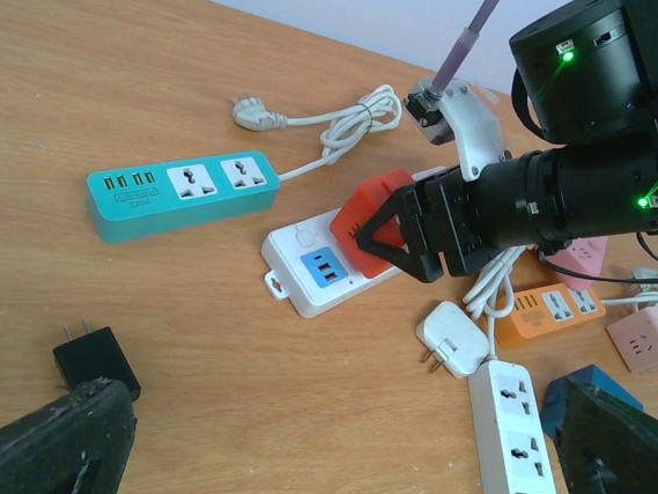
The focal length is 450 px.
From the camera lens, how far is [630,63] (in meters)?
0.200

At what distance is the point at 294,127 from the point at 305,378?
294 mm

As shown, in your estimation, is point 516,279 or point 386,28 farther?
point 386,28

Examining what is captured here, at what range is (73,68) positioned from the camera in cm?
44.4

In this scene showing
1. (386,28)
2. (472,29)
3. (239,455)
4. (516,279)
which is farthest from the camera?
(386,28)

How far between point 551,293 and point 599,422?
46.2cm

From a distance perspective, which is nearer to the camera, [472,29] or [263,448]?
[472,29]

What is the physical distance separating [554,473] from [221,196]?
0.387 metres

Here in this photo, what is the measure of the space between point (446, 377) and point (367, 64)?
0.471 m

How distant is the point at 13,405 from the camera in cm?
27.8

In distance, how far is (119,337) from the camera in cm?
32.4

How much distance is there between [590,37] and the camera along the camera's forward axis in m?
0.197

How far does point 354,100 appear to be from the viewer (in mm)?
606

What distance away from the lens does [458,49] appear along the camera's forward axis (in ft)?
0.867

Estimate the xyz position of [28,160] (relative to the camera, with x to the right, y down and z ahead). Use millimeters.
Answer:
(-245, -71, 372)

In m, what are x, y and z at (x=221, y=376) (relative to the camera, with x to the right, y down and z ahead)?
(-0.080, 0.096, 0.337)

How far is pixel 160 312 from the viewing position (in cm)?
34.5

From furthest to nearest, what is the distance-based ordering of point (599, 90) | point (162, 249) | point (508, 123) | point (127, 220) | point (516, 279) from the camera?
point (508, 123), point (516, 279), point (162, 249), point (127, 220), point (599, 90)

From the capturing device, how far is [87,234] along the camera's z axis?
14.05 inches

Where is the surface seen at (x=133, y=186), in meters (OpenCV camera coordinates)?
(-0.155, -0.048, 0.361)

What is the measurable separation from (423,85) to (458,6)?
45.7cm

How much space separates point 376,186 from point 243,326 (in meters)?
0.154

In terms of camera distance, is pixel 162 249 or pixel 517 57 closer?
pixel 517 57
